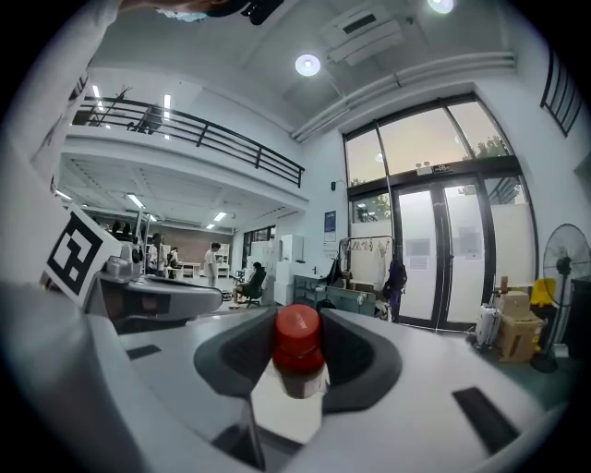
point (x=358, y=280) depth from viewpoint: 2.5m
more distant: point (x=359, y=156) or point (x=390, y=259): point (x=359, y=156)
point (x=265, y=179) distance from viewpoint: 2.7m
